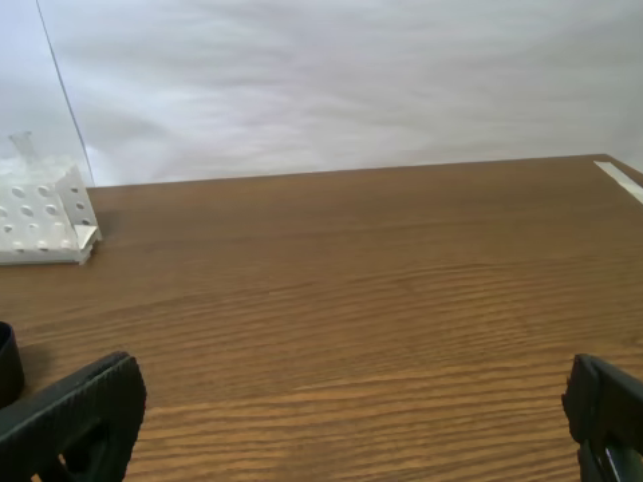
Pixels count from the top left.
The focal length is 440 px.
How much farther forward along the gripper's axis is the rack at (x=7, y=216) than the fingertips? Answer in centimetres. Format: JSON
Answer:
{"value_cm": 26.0}
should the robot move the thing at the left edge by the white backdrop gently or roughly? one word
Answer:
gently
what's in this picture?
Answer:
a mostly empty brown table in front of a white backdrop, with a white holder with holes and part of a black object on the left, and dark gripper fingers at the bottom corners.
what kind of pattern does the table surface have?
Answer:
streaky wood grain
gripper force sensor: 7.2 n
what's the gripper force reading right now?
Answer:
7.2 n
